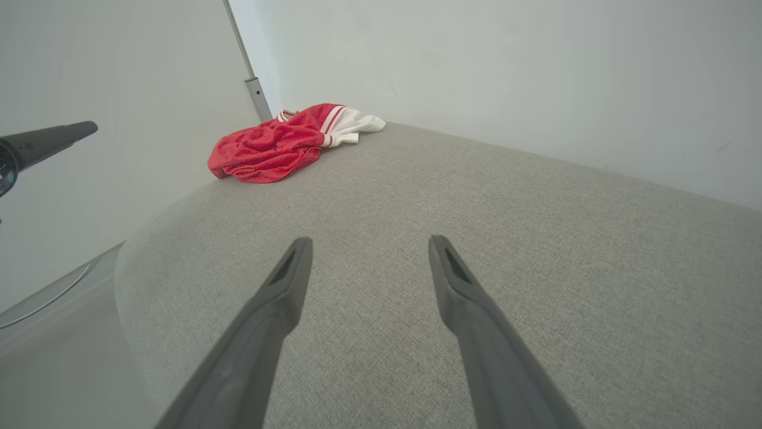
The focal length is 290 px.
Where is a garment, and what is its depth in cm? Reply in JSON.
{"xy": [263, 152], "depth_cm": 42.6}
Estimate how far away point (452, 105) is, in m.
0.602
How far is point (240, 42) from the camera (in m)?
0.923
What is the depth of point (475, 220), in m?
0.271
